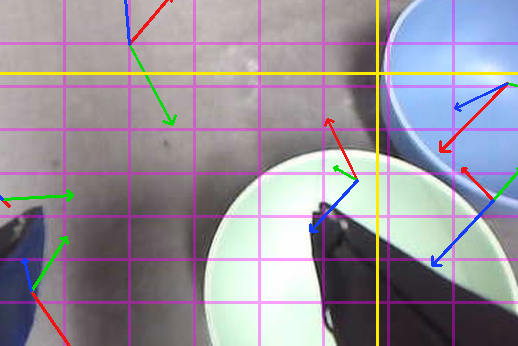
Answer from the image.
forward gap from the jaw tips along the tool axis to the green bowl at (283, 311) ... 18.8 cm
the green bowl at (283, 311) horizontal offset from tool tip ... Right 5.9 cm
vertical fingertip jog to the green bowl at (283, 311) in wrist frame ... Down 17.2 cm
